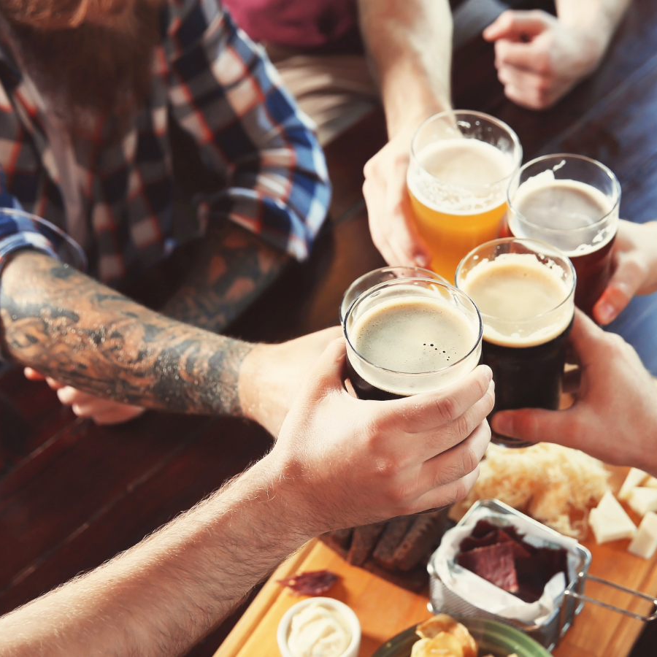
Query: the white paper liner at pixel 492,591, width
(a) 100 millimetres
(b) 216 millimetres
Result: a
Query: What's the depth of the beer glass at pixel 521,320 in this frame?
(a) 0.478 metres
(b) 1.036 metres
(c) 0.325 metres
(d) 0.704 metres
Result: d
